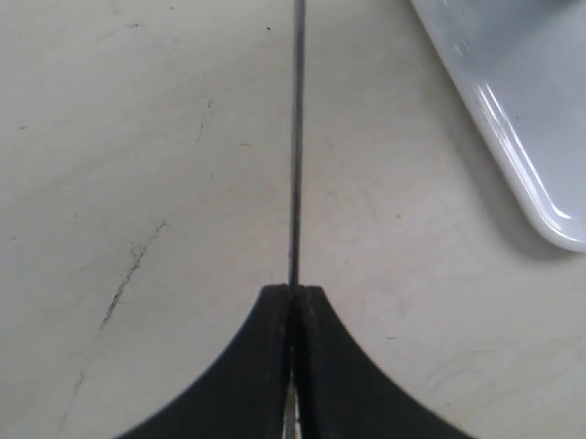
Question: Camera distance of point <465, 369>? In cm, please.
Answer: 23.7cm

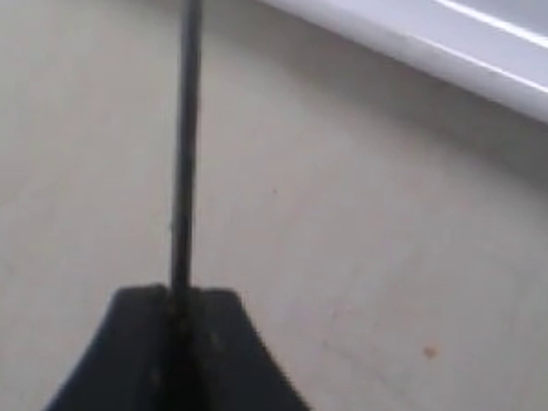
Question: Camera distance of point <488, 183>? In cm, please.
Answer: 20.7cm

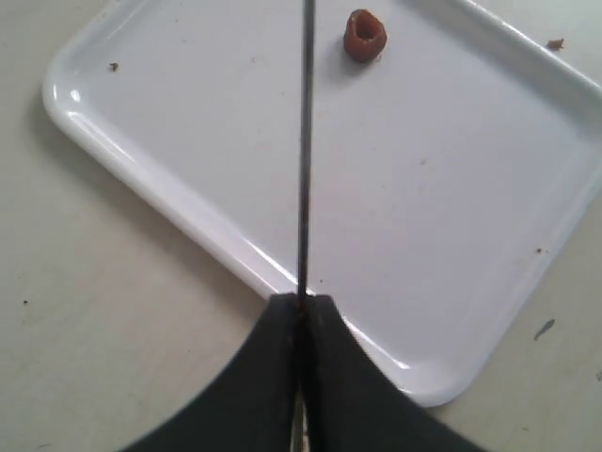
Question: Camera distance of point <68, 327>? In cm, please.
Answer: 22.0cm

